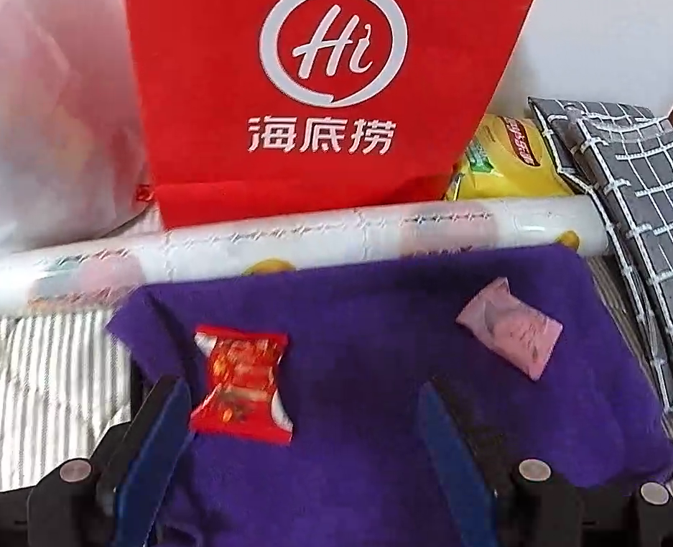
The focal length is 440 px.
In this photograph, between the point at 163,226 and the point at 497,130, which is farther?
the point at 497,130

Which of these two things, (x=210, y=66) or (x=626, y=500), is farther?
(x=210, y=66)

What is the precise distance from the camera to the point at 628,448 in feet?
0.807

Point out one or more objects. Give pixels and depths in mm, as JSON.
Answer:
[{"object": "purple cloth", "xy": [383, 417], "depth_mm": 254}, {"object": "red snack packet", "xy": [244, 383], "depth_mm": 228}]

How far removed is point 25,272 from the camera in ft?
0.730

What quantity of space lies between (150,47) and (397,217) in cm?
18.5

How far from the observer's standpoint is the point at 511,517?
0.067 metres

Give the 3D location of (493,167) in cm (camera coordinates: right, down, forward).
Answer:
(13.8, -9.2, 36.0)

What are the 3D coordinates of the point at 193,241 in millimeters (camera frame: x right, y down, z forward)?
(-85, -19, 253)

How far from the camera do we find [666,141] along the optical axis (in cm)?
39.4

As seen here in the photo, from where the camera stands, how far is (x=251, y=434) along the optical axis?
0.736 ft

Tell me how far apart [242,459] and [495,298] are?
19.6 cm

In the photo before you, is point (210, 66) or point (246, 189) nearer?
point (210, 66)

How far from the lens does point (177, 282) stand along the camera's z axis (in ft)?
0.817

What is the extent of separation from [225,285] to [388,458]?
0.459 feet

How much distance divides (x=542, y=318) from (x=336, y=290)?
149 millimetres

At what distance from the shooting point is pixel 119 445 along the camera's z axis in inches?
3.09

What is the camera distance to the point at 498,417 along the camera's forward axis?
26.3cm
